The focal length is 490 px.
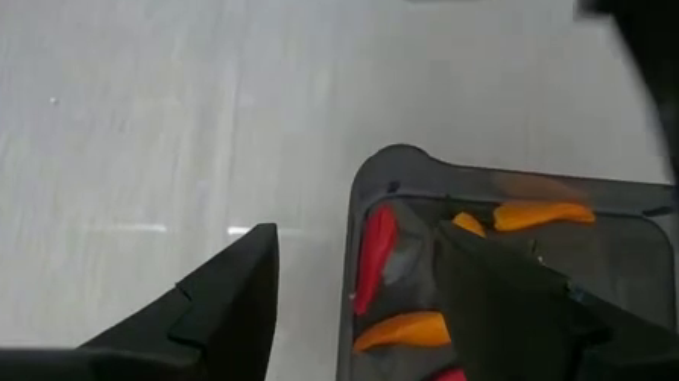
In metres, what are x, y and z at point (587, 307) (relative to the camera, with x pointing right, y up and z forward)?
(0.034, -0.016, 0.070)

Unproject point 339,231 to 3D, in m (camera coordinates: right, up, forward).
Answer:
(-0.001, -0.023, 0.280)

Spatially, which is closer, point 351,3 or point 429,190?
point 429,190

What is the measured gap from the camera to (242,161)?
0.929 ft

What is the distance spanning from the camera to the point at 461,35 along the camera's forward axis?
0.301 m

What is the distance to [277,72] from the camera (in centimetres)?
29.2

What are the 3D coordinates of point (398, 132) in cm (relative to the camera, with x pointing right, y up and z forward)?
(3.4, 3.4, 29.1)

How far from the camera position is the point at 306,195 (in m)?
0.282

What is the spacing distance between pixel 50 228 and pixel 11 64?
0.107 metres

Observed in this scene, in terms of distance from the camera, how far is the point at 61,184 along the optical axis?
10.85 inches

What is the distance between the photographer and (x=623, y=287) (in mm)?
280

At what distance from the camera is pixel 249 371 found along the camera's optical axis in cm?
8.1

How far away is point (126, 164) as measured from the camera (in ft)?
0.917

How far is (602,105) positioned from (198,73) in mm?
242

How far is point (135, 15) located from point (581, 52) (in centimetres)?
27.4

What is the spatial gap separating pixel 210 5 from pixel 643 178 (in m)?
0.277

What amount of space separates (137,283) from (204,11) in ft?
0.550

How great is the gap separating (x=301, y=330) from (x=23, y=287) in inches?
6.19

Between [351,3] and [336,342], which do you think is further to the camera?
[351,3]

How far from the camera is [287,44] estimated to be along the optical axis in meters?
0.295
